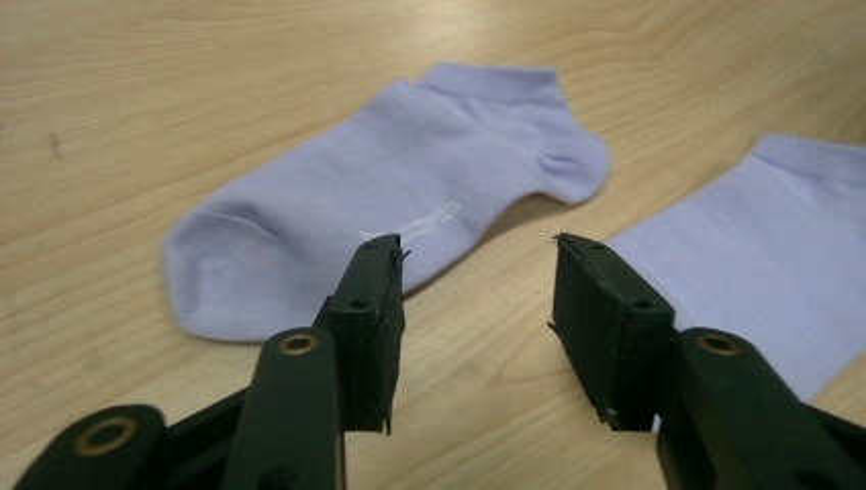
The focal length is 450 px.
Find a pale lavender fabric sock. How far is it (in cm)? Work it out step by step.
Pixel: (466, 139)
Edge pixels: (172, 303), (564, 102)
Size in pixels = √((564 - 172)² + (303 - 102)²) = 441 px
Physical size ≈ 18.4 cm
Depth = focal length × physical size / size in pixels = 450 × 18.4 / 441 = 18.8 cm
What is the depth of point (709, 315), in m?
0.169
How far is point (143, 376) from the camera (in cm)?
14.4
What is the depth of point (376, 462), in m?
0.137
